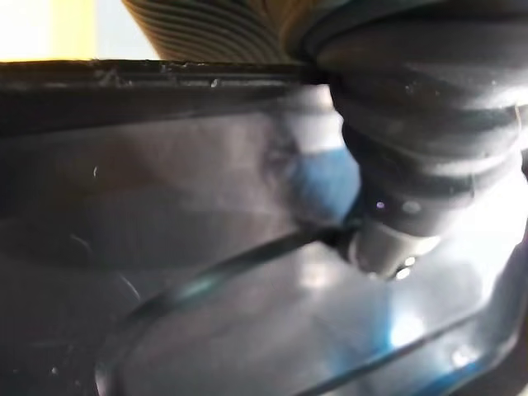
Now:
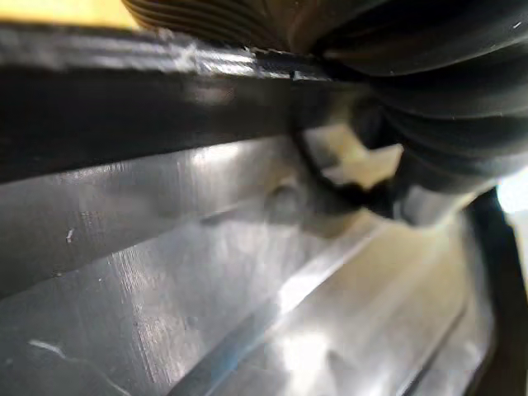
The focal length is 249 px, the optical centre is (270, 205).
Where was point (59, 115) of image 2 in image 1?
on the gripper
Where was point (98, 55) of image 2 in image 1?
on the gripper
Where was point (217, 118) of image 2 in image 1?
on the gripper
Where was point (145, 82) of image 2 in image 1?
on the gripper
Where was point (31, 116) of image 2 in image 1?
on the gripper
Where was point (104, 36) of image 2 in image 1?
on the gripper
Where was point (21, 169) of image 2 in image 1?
on the gripper
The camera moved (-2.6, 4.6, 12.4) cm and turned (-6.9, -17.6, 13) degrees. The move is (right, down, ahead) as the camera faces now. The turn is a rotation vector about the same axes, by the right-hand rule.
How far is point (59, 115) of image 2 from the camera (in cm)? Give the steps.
In image 1: it moves with the camera, so can't triangulate
Depth by eye ≈ 3.7 cm
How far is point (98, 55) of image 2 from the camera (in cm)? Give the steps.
In image 1: it moves with the camera, so can't triangulate
Depth by eye ≈ 3.2 cm
